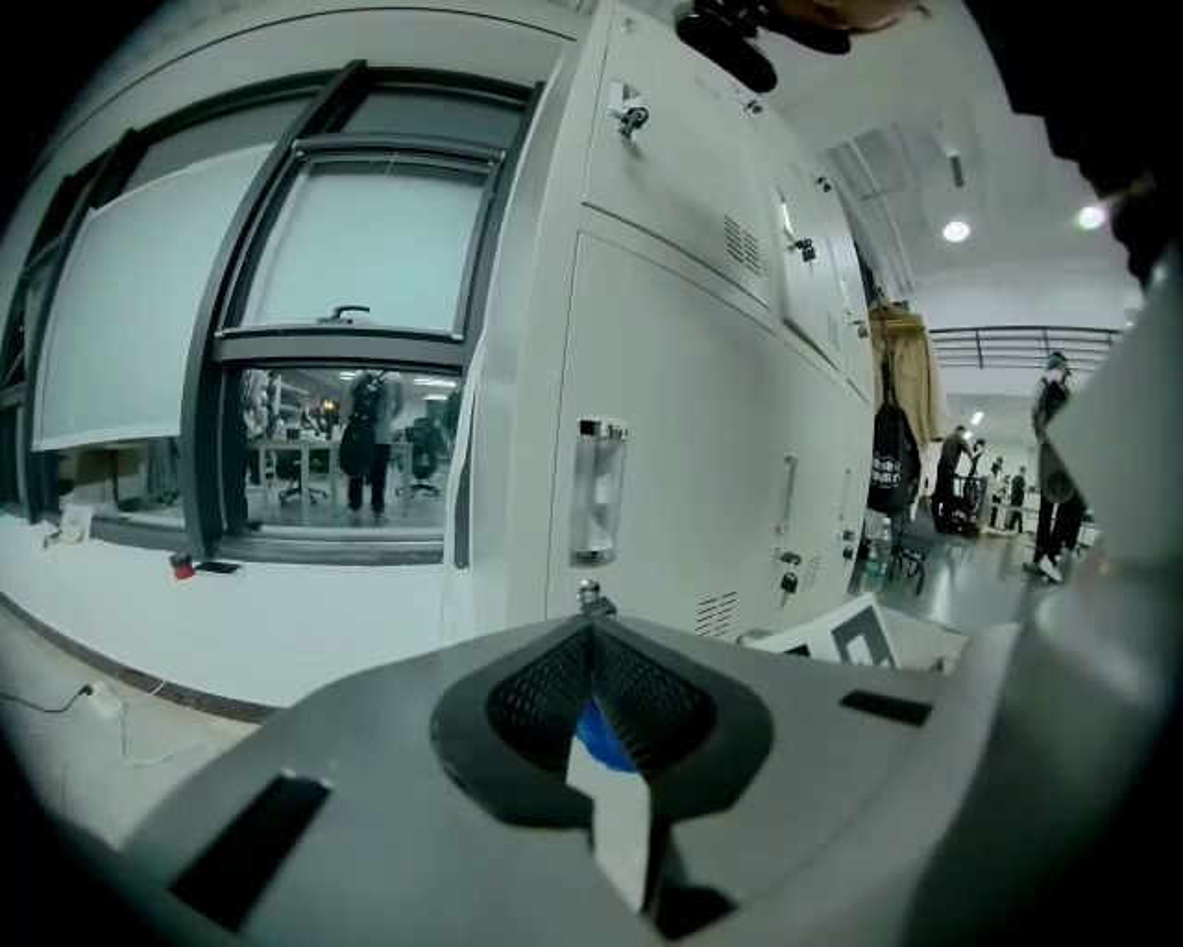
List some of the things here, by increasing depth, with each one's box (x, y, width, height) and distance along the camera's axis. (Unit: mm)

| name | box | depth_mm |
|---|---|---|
| white metal locker | [547, 233, 237, 407] | 233 |
| white metal locker | [760, 342, 88, 289] | 348 |
| black backpack | [338, 372, 48, 105] | 756 |
| office chair | [405, 418, 37, 78] | 843 |

